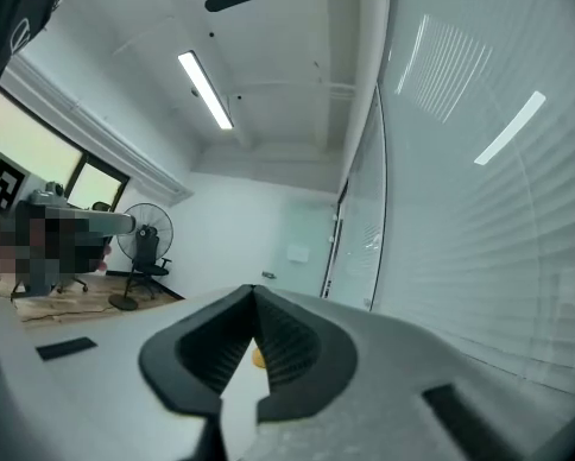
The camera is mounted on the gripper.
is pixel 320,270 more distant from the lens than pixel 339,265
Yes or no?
Yes
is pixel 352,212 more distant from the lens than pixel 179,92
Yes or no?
No
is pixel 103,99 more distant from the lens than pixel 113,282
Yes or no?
No
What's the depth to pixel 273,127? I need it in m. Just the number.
2.81
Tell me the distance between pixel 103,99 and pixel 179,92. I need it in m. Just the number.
1.22
